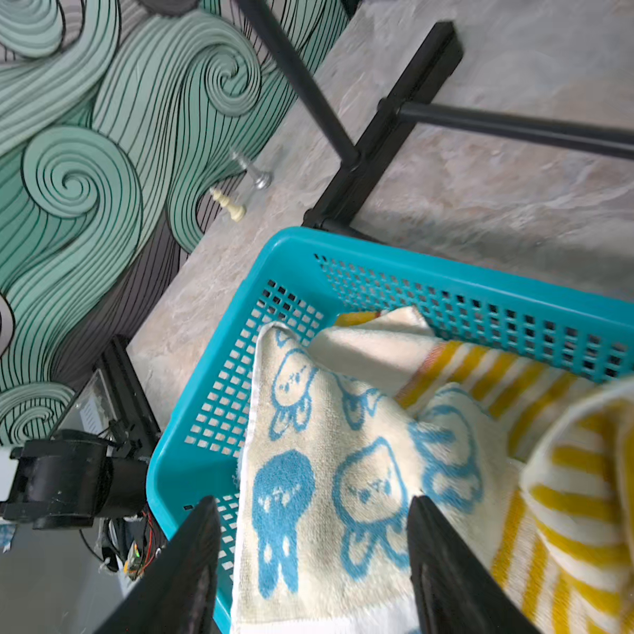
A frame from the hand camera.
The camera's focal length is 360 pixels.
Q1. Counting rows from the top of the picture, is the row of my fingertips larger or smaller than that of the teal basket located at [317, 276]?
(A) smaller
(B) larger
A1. B

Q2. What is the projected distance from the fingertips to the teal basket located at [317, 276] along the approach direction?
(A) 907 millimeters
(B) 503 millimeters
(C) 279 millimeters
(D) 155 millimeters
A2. C

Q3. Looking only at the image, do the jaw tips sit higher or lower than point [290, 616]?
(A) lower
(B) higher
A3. B

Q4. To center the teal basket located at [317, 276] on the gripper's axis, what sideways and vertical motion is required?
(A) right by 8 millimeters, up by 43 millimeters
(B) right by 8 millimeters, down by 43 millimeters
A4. B

